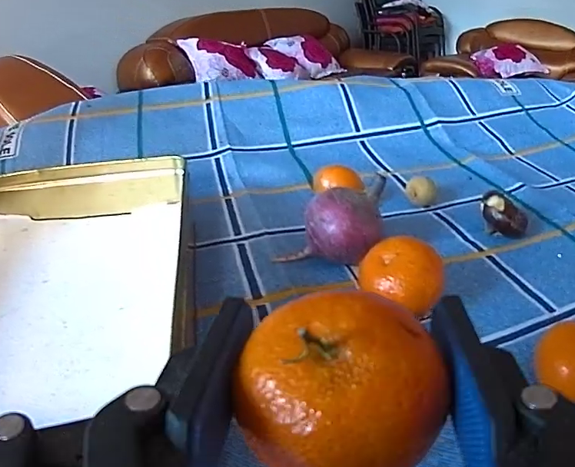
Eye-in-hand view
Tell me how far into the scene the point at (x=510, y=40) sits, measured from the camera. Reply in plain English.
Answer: The point at (x=510, y=40) has a depth from the camera of 130.9 inches.
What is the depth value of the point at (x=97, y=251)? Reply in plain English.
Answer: The depth at the point at (x=97, y=251) is 12.4 inches.
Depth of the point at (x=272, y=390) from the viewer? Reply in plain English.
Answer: In this image, the depth of the point at (x=272, y=390) is roughly 3.4 inches.
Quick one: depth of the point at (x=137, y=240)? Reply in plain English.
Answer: Relative to the camera, the point at (x=137, y=240) sits at a depth of 12.9 inches.
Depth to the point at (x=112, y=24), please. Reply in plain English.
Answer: From the viewpoint of this photo, the point at (x=112, y=24) is 97.5 inches away.
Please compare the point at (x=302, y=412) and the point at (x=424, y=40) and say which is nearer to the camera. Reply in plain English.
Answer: From the camera's viewpoint, the closer of the point at (x=302, y=412) and the point at (x=424, y=40) is the point at (x=302, y=412).
